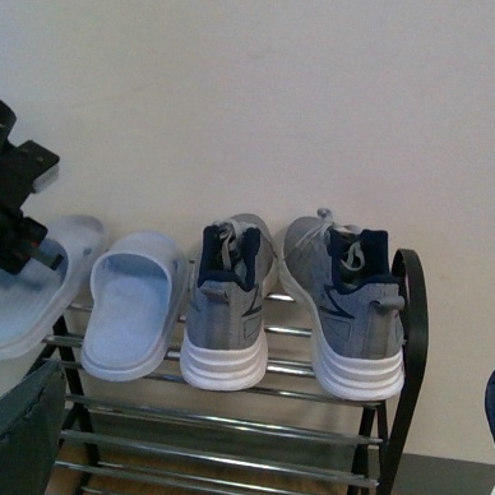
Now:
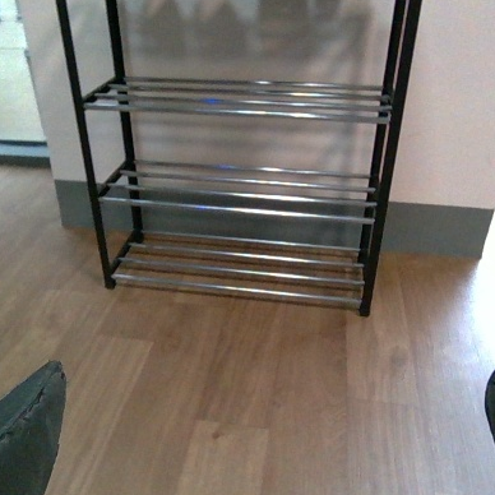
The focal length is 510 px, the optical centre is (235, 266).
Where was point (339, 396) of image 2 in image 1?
hidden
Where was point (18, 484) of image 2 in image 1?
on the gripper
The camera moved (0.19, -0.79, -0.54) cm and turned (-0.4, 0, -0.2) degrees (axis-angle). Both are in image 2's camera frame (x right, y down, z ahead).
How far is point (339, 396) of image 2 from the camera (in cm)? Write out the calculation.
In image 1: hidden, so can't triangulate
Depth ~ 75.3 cm
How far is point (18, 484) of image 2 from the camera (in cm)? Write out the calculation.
In image 1: it moves with the camera, so can't triangulate
Depth ~ 8.1 cm
